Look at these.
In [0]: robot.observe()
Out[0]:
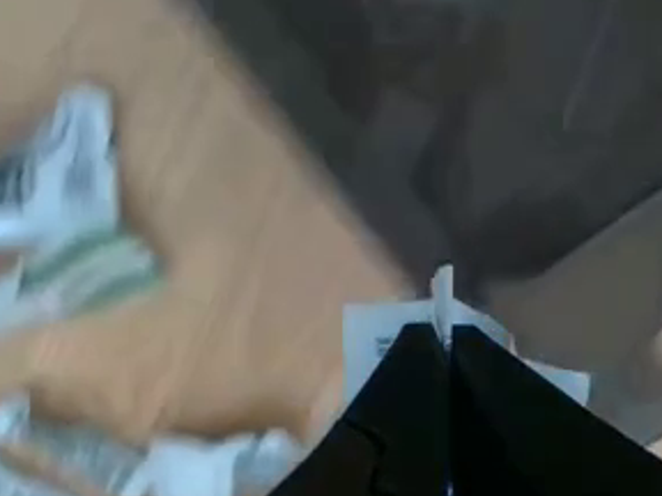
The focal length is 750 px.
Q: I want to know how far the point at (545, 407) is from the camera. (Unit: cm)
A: 7.6 cm
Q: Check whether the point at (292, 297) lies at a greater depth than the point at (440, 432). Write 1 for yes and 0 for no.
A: 1
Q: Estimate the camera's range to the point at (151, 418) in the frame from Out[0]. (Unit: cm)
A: 25.7 cm
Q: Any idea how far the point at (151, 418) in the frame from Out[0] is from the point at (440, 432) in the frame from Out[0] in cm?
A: 20.1 cm
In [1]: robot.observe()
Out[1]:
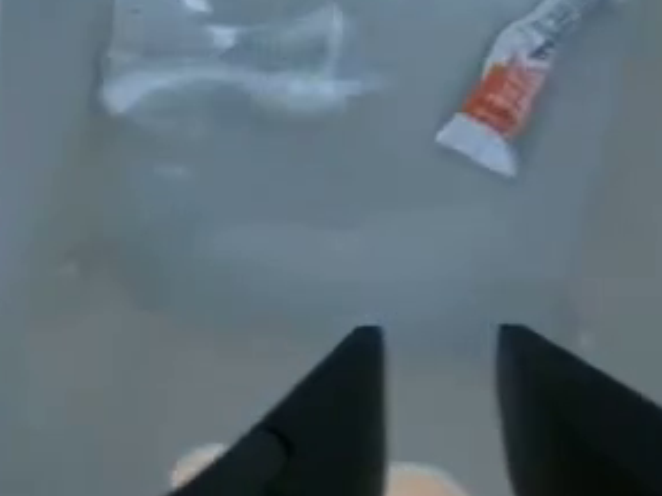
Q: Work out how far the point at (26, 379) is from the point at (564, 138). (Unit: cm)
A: 12.9 cm
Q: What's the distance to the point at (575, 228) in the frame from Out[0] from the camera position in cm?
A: 24.2 cm
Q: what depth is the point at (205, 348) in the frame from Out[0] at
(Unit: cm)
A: 24.9 cm
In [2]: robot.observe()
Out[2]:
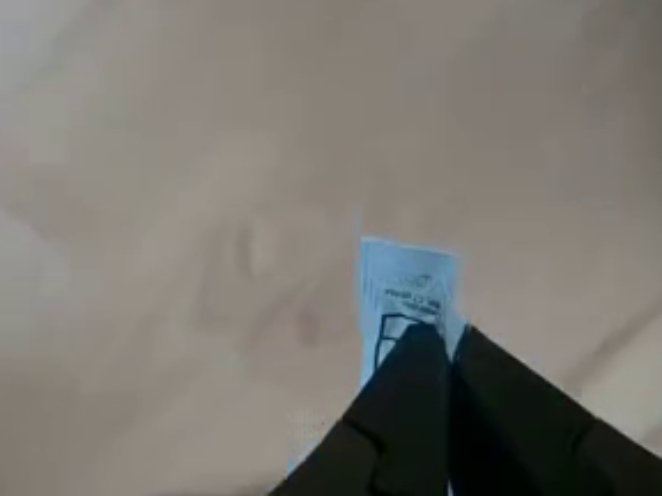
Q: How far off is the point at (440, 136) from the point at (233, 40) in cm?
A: 6.3 cm
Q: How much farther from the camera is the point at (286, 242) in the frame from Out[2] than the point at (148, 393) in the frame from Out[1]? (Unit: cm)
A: 5.9 cm
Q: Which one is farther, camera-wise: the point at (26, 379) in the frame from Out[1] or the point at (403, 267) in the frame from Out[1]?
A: The point at (403, 267) in the frame from Out[1]
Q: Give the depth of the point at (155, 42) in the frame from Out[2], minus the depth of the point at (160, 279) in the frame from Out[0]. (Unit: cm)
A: -4.4 cm
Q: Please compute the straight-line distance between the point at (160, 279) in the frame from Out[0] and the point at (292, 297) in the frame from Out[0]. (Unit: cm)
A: 4.3 cm
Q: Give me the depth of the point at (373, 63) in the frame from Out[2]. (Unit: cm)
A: 19.9 cm
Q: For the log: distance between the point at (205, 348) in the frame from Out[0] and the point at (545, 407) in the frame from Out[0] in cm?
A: 18.4 cm
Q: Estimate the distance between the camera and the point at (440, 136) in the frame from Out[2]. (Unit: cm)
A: 20.9 cm
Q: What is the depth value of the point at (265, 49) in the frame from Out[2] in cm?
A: 19.6 cm
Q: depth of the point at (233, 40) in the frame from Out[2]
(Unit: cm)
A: 19.5 cm
